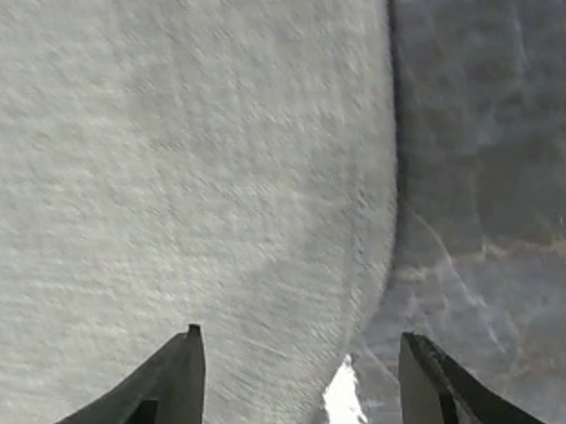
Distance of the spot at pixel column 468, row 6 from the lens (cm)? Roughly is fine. 14cm
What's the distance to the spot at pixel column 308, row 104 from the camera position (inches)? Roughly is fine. 7in
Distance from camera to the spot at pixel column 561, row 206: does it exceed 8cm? Yes
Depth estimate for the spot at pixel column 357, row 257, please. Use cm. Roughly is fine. 18cm
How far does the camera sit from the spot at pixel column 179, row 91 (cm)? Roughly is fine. 17cm
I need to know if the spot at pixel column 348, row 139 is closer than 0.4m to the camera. Yes
